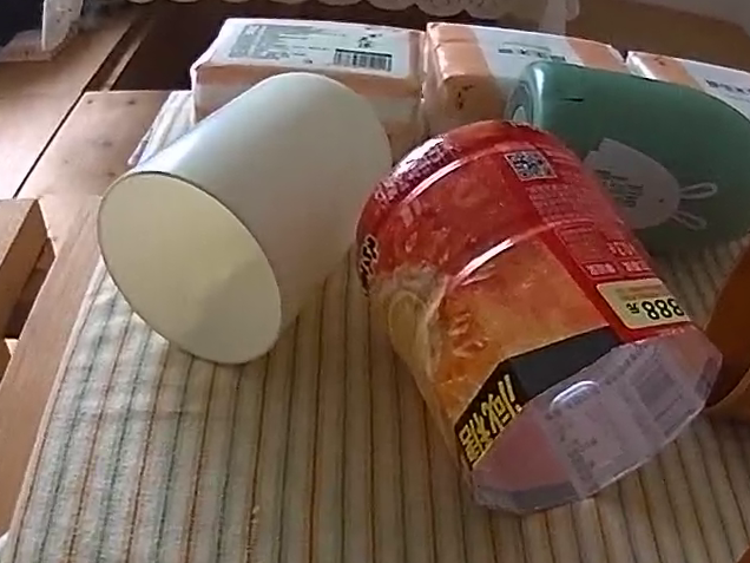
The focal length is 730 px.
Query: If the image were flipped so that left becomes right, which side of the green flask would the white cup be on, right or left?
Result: right
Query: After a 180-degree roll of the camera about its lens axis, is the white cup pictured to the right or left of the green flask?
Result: right
